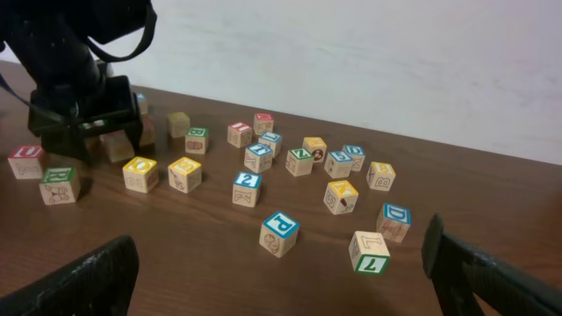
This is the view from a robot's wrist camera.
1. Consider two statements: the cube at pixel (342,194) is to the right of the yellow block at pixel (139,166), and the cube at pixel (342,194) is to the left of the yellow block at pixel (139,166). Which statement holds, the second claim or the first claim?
The first claim.
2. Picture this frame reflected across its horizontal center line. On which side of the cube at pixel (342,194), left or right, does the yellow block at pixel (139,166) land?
Left.
